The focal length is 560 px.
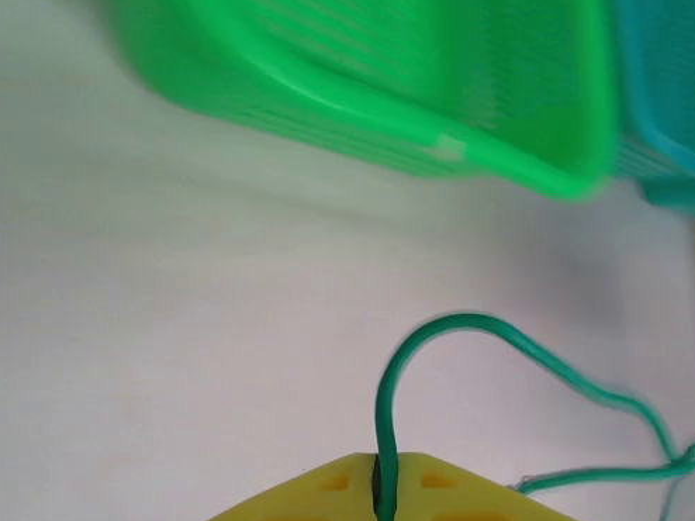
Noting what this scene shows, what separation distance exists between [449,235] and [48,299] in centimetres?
22.3

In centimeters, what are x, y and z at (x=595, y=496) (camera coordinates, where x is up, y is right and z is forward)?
(-18.3, 19.3, 41.2)

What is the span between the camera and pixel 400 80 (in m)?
0.32

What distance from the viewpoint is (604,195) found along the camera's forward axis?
0.51m

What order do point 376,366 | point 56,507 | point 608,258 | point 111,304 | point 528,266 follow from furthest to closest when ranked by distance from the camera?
point 608,258 → point 528,266 → point 376,366 → point 111,304 → point 56,507

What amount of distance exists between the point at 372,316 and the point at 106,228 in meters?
0.13

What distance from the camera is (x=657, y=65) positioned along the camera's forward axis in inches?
20.30

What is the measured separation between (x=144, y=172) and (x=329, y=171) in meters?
0.10

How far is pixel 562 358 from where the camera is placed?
1.339ft

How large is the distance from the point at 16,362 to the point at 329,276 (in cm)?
13.5

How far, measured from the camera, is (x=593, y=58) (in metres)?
0.29

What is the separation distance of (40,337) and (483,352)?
24.6 centimetres

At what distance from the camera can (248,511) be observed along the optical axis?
0.235 ft

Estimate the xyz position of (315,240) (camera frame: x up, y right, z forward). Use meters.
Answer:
(0.010, -0.015, 0.268)

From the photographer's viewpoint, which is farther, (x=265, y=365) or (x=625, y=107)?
(x=625, y=107)

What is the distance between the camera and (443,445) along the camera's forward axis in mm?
305

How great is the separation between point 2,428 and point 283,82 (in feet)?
0.44

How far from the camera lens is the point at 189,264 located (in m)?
0.22

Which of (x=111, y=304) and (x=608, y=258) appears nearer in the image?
(x=111, y=304)

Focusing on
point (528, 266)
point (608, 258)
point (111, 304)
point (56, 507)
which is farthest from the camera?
point (608, 258)

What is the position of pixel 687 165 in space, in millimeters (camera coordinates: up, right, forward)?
(63, 224, 352)

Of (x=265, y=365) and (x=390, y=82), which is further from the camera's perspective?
(x=390, y=82)

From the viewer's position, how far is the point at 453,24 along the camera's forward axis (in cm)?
34.6
